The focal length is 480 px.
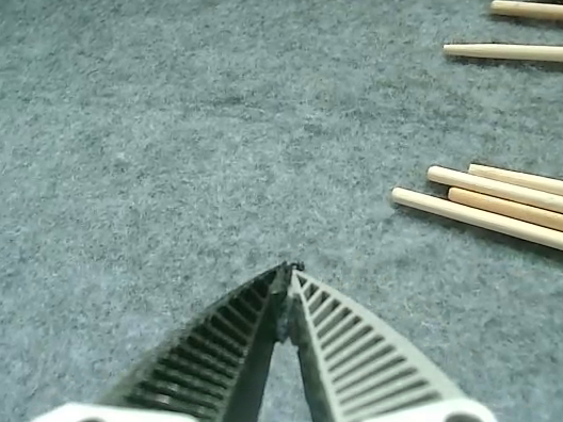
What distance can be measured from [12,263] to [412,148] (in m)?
0.178

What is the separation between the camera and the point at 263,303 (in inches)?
4.54

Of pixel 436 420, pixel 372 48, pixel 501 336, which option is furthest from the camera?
pixel 372 48

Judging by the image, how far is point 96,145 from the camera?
233 mm

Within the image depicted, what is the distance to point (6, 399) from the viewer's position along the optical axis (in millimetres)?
191

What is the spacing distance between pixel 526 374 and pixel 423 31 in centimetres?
14.3

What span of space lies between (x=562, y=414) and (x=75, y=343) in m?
0.171

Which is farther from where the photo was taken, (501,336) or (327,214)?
(327,214)

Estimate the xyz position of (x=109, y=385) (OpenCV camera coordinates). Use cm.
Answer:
(-6.3, 6.4, 18.1)

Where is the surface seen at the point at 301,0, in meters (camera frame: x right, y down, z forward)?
(0.010, -0.104, 0.236)

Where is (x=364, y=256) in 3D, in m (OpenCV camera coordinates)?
(0.030, 0.016, 0.173)

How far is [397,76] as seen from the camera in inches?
7.91

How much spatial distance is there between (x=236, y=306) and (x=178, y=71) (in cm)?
15.9

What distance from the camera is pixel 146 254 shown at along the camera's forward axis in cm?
20.0

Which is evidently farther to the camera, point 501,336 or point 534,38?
point 534,38

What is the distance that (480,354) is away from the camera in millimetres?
150

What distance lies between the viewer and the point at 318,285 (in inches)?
4.71

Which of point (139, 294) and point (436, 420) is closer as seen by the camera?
point (436, 420)

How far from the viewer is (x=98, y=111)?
242mm

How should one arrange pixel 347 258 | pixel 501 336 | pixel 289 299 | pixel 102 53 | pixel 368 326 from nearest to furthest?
pixel 368 326 → pixel 289 299 → pixel 501 336 → pixel 347 258 → pixel 102 53

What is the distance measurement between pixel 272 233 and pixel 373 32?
104 mm

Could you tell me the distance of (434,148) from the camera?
0.182 m

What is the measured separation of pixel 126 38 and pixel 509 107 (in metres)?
0.194
